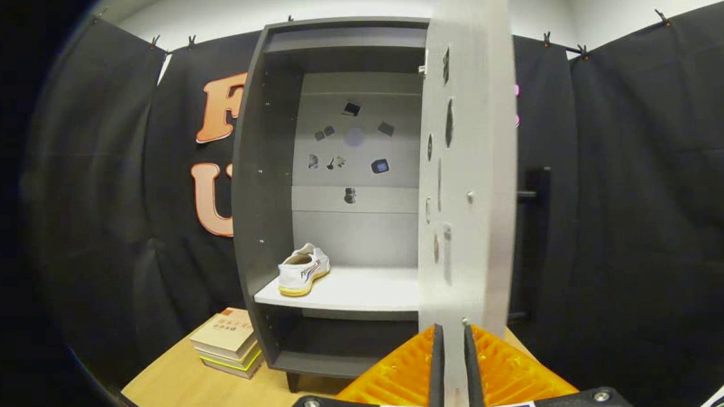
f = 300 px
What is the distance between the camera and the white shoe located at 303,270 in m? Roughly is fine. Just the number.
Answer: 0.54
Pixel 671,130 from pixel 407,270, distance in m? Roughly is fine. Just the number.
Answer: 0.92
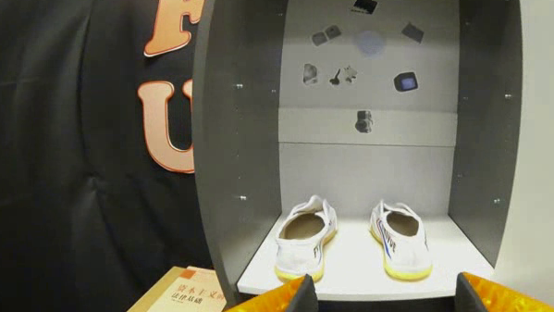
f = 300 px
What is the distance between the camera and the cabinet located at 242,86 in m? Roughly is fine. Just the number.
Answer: 0.39
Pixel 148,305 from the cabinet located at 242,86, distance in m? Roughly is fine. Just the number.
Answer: 0.54
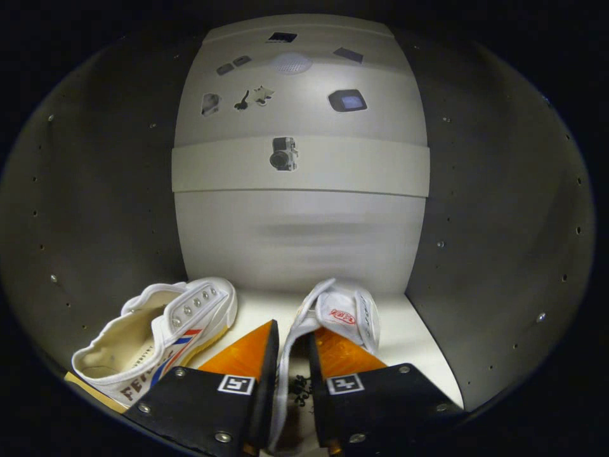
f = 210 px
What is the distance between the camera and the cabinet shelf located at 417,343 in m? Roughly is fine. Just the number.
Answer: 0.16
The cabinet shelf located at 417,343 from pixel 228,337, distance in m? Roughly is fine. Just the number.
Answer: 0.20
